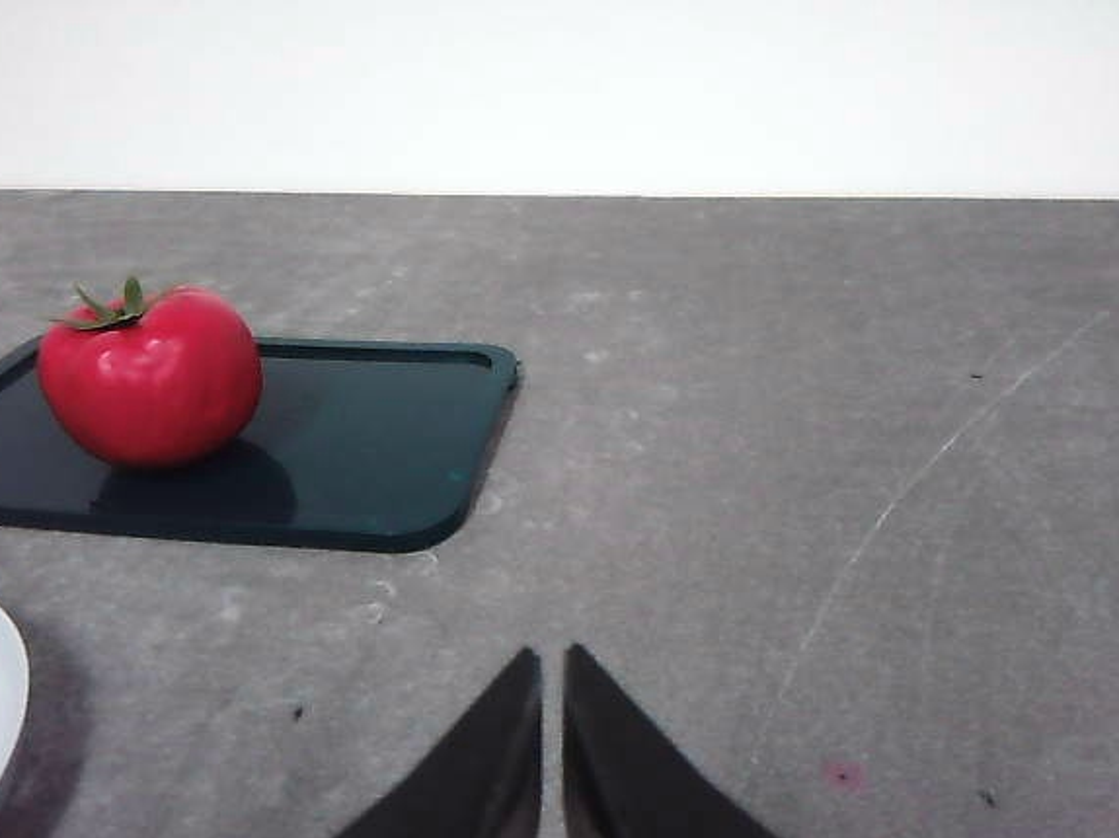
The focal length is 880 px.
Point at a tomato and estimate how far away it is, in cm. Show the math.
Pixel: (153, 380)
Endpoints: (150, 297), (150, 466)
Apparent size = 466 - 297 = 169 px
True size ≈ 7.0 cm
Depth = focal length × true size / apparent size = 880 × 7.0 / 169 = 36.4 cm
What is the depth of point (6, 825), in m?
0.239
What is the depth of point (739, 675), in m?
0.276
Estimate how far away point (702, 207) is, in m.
0.667
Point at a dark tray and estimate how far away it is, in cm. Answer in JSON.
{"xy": [361, 453], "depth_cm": 38.6}
